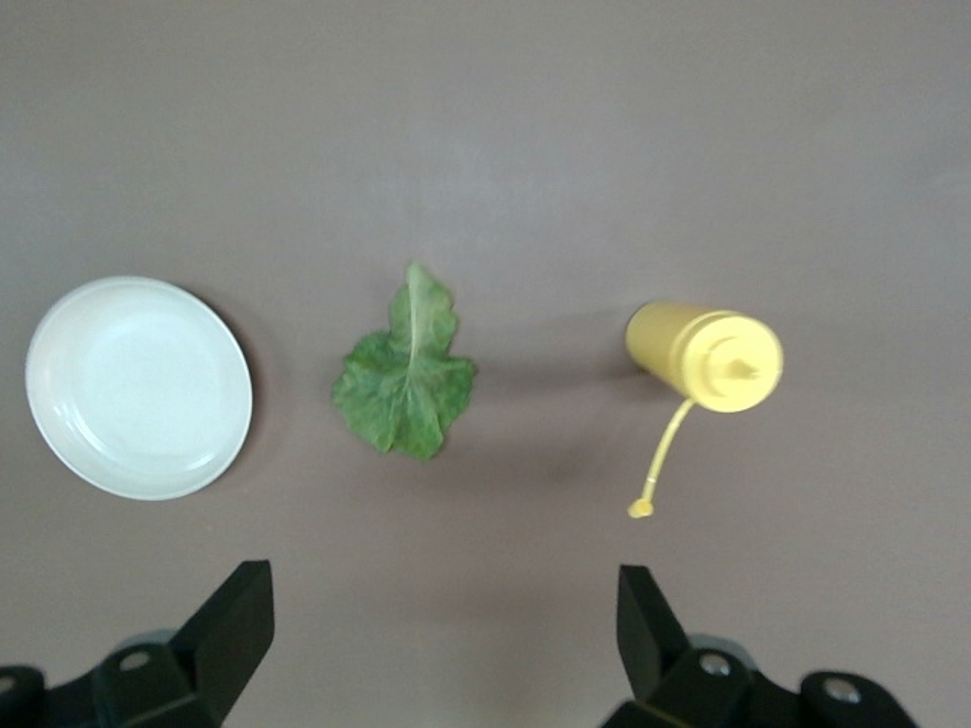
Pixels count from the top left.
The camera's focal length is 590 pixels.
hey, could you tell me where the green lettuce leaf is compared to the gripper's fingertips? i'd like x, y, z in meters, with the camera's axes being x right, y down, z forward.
[-0.069, -0.036, 0.363]

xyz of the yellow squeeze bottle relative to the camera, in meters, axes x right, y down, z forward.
[0.141, -0.006, 0.358]

